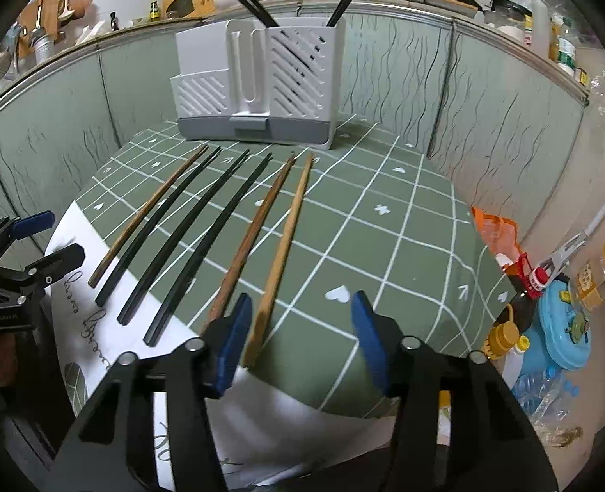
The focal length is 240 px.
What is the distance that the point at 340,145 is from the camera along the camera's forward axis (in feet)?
1.024

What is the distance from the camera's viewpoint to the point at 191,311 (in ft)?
0.474

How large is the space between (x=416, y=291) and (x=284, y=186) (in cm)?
15.6

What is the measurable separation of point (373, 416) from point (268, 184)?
0.725 feet

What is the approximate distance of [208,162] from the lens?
269 mm

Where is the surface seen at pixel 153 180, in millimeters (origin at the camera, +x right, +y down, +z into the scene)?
(-182, -79, 246)

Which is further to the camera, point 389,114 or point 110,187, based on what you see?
point 389,114

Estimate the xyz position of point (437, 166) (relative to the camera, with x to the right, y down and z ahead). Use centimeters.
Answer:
(39.6, -23.0, 59.3)

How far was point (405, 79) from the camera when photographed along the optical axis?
48.6cm

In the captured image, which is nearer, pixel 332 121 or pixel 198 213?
pixel 198 213

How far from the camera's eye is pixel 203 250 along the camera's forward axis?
178 millimetres

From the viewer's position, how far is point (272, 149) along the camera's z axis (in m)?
0.294

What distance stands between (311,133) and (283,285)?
0.210 metres

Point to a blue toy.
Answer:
[561, 332]

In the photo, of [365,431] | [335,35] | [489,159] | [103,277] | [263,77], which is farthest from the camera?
[489,159]

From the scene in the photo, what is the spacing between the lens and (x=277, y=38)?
194mm

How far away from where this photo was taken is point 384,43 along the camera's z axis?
440 millimetres

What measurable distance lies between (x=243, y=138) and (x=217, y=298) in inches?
9.47
